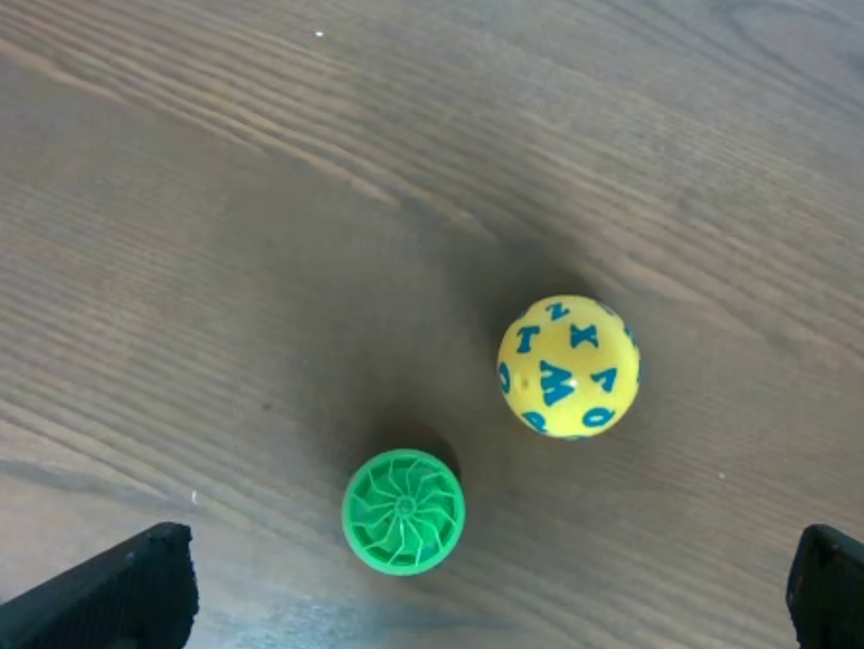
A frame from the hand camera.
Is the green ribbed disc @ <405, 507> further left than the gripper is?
Yep
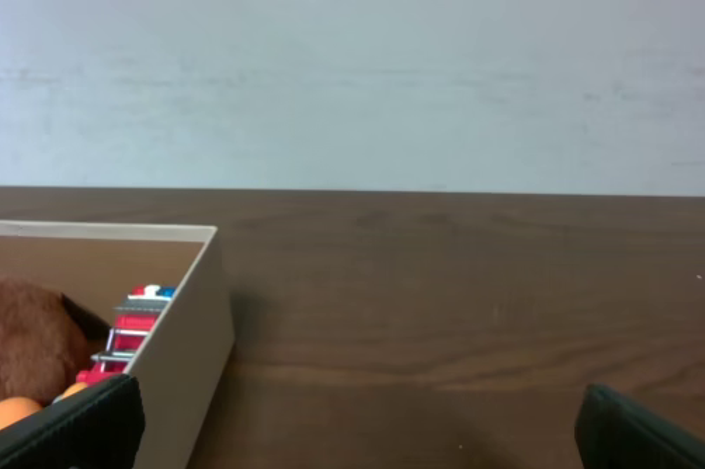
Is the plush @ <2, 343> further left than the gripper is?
Yep
